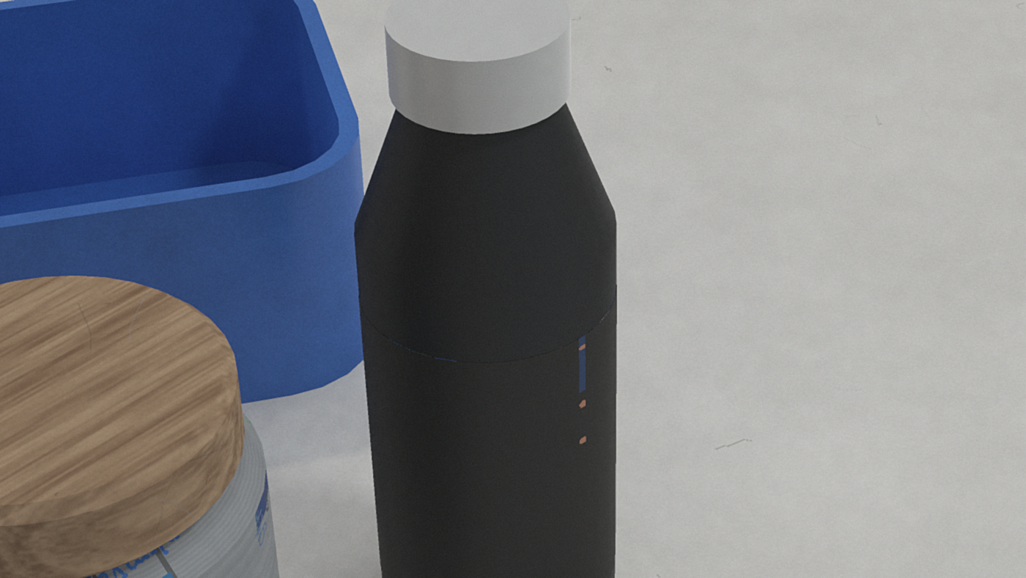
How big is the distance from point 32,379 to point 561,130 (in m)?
0.094

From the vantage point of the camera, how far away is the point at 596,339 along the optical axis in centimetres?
35.6

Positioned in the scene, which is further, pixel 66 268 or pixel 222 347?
pixel 66 268

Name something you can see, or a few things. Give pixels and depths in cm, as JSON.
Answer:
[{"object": "bottle", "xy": [488, 303], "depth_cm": 34.0}]

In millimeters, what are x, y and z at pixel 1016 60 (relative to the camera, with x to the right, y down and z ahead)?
(141, -64, 585)

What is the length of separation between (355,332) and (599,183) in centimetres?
13.1

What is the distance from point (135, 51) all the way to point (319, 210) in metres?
0.101

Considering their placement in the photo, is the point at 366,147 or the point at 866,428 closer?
the point at 866,428

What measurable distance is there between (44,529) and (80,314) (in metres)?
0.046

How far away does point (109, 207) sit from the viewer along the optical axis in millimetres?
431

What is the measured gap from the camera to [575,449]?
365 mm

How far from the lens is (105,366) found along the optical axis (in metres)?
0.308

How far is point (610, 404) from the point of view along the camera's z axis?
37.1 cm

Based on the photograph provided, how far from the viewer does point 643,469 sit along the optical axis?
1.454ft

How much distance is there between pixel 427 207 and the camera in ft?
1.109

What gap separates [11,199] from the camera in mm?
532

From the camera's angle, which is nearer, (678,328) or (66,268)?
(66,268)

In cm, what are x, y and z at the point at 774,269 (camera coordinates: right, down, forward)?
(6.3, -0.5, 50.3)
